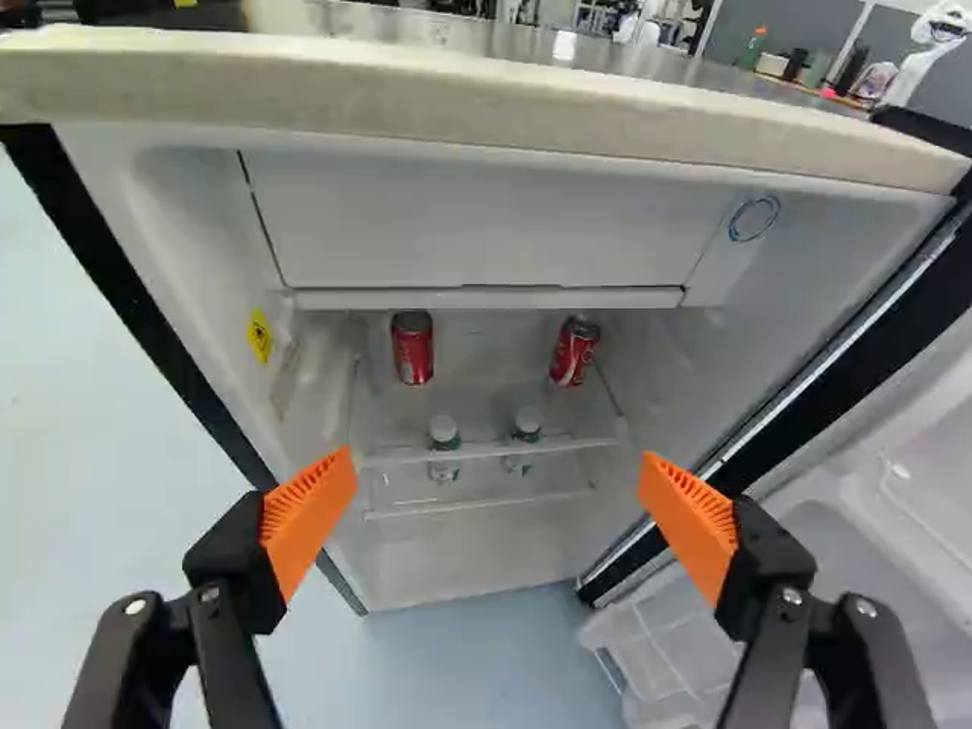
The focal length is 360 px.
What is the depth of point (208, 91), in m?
0.117
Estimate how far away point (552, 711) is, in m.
0.596
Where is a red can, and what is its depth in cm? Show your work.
Location: (410, 348)
Endpoints: (392, 348), (433, 348)
Span in pixels = 433 - 392 = 41 px
Real span ≈ 5.5 cm
Depth = focal length * real span / span in pixels = 360 * 5.5 / 41 = 48.3 cm
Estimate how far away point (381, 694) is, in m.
0.578
